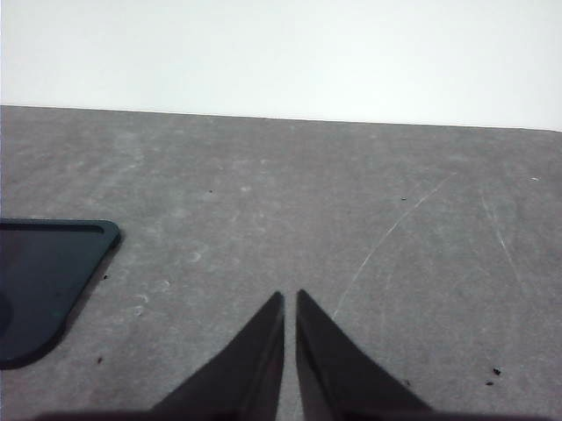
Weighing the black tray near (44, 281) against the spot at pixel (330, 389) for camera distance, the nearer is the spot at pixel (330, 389).
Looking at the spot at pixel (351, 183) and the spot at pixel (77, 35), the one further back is the spot at pixel (77, 35).
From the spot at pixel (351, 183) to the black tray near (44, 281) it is thirteen inches.
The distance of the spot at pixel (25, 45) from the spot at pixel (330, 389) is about thirty-one inches.
